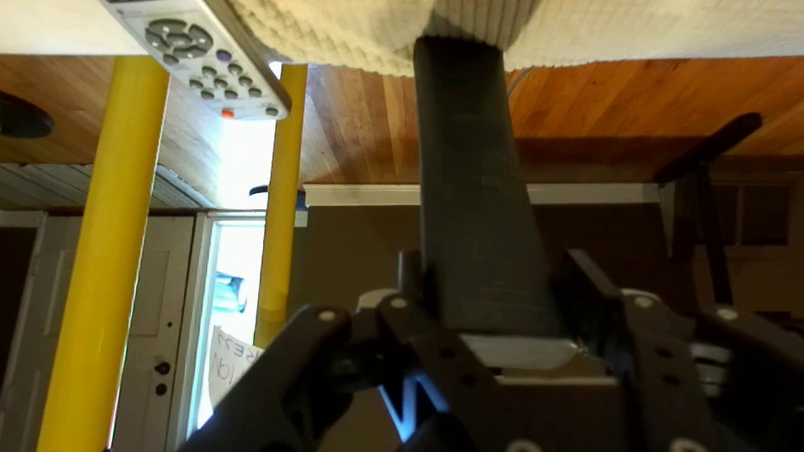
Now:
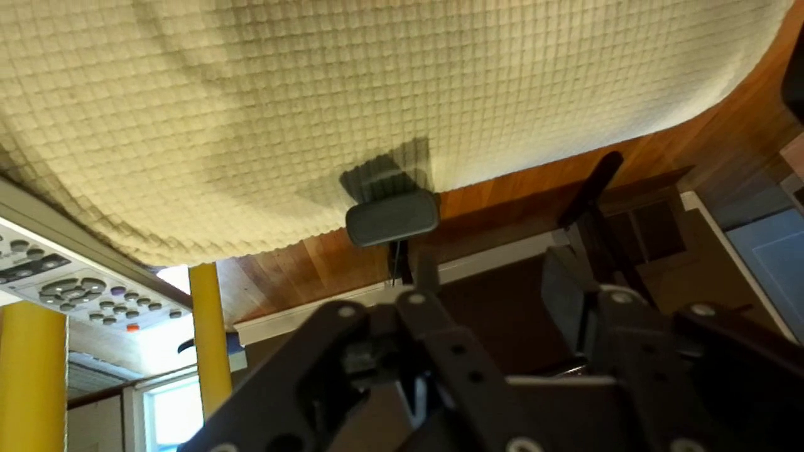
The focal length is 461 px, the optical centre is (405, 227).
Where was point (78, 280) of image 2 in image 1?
[186, 25]
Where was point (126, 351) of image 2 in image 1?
[206, 179]
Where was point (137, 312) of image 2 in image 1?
[236, 94]
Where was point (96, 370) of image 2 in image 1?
[178, 188]
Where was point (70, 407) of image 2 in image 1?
[151, 214]
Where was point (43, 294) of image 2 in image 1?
[149, 31]
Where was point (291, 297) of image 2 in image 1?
[361, 174]
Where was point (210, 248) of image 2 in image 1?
[324, 43]
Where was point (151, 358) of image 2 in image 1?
[225, 194]
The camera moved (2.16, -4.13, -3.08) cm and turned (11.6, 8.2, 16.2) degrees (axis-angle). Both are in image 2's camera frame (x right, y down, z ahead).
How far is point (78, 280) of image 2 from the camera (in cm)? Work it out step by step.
In image 1: (186, 25)
Lens distortion: small
Without the rotation = (186, 25) rotated by (-11.6, -8.2, -16.2) degrees = (76, 194)
Parallax in y = 194 − 280 = -86 px
Pixels from centre = 194 − 227 = -33 px
Depth = (focal length × move down − pixels from centre × move ahead) ÷ parallax = (461 × (-4.13) − (-33) × (-3.08)) ÷ (-86) = (-1903.93 − 101.64) ÷ (-86) = -2005.57 ÷ (-86) = 23.3 cm
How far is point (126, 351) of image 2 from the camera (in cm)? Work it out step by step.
In image 1: (206, 179)
Lens distortion: small
Without the rotation = (206, 179) rotated by (-11.6, -8.2, -16.2) degrees = (127, 344)
Parallax in y = 344 − 351 = -7 px, too small to triangulate
Depth ≈ 224.2 cm
